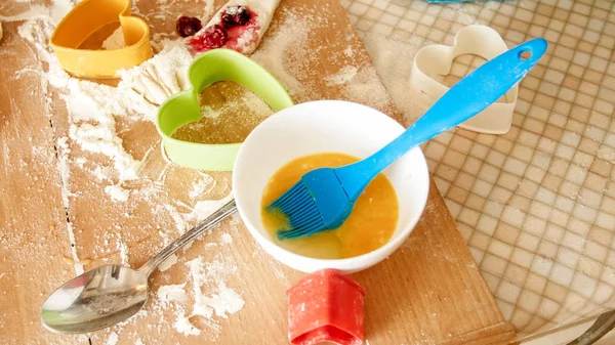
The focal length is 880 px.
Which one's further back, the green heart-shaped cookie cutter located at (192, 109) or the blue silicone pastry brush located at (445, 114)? The green heart-shaped cookie cutter.
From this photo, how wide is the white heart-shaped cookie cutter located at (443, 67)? 77 millimeters.
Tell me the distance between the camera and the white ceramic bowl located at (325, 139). 576 millimeters.
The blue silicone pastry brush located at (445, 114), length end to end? 196 millimeters.
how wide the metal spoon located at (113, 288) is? 35 millimeters.
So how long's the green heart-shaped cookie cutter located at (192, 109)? 87 millimeters.
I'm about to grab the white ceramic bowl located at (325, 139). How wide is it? 124 millimeters.
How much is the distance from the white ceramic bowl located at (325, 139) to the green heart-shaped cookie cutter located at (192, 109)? 96 millimeters.
